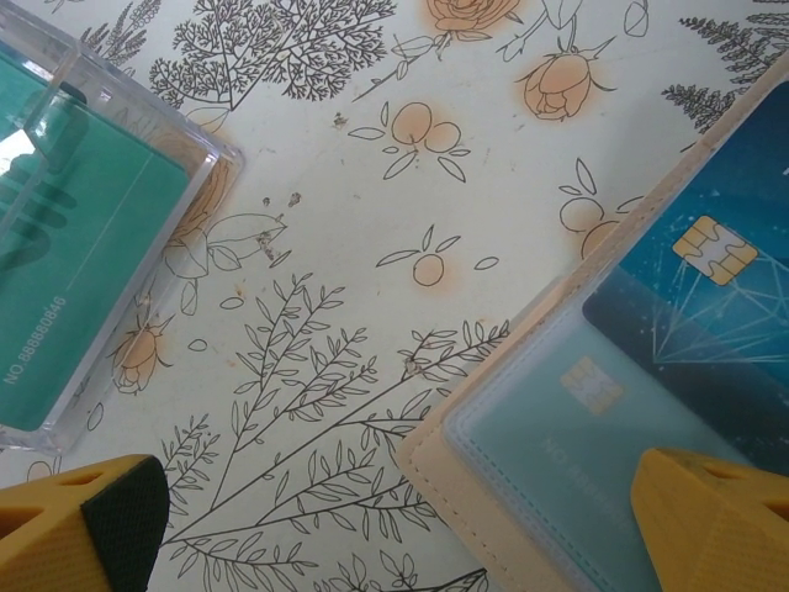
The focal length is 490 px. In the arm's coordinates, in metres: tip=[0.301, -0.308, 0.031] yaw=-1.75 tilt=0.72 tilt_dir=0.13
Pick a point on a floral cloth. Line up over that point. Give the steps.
Floral cloth: pixel (370, 185)
Going straight down, the gripper lands at: (424, 464)
Error right in the picture ≈ -0.012 m
Error up in the picture ≈ 0.073 m
Picture right, in the arm's axes = (cos(yaw), sin(yaw)) = (cos(-1.75), sin(-1.75)) = (-0.178, -0.984)
Picture up, in the arm's axes = (-sin(yaw), cos(yaw)) = (0.984, -0.178)
Move = error right × picture right + error up × picture up = -0.012 × (-0.178, -0.984) + 0.073 × (0.984, -0.178) = (0.074, -0.001) m
New position = tip + move = (0.301, -0.308) + (0.074, -0.001) = (0.375, -0.309) m
Distance to move = √(0.074² + (-0.001)²) = 0.074 m
Lined up before the move (within 0.02 m)? 0.074 ≥ 0.02, so no
